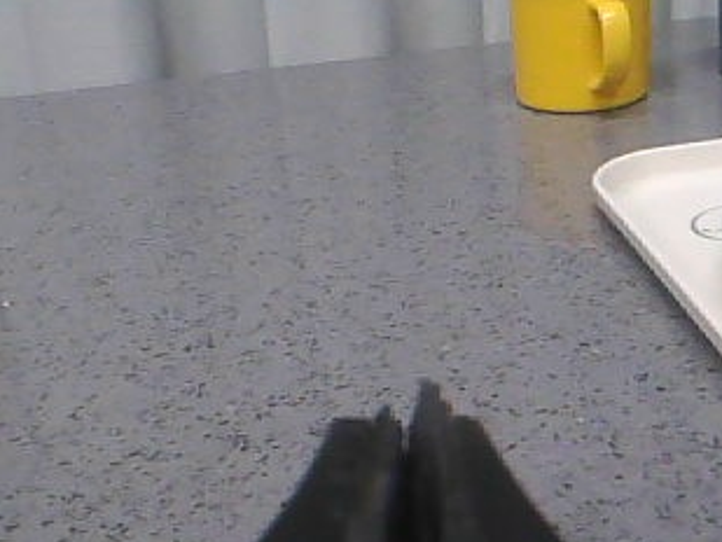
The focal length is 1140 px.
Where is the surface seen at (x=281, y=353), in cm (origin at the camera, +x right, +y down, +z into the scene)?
(-2.5, 2.6, 35.8)

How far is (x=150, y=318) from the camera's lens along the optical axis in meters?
0.393

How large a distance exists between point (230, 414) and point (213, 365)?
3.2 cm

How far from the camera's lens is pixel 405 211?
462 millimetres

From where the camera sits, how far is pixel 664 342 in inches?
13.27

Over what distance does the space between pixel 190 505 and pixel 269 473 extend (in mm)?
22

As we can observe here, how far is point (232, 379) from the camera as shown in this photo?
1.135ft

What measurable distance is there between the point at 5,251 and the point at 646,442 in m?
0.284

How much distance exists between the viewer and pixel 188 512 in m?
0.285

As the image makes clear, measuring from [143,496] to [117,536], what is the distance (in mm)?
16

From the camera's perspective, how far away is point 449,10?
0.737 metres

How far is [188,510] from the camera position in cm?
28.6

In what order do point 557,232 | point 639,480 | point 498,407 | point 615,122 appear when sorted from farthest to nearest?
point 615,122, point 557,232, point 498,407, point 639,480

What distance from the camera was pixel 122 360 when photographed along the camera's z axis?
1.199 feet

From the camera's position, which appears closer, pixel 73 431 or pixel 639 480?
pixel 639 480

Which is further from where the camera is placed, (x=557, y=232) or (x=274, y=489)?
(x=557, y=232)

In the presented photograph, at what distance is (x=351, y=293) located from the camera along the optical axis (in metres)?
0.393

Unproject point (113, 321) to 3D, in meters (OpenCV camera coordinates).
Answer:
(-0.084, 0.017, 0.395)

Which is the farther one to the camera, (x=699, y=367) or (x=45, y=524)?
(x=699, y=367)

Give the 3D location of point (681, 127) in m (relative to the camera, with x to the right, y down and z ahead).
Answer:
(0.149, -0.067, 0.527)

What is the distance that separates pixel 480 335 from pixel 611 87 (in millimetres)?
242

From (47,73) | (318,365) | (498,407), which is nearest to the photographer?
(498,407)
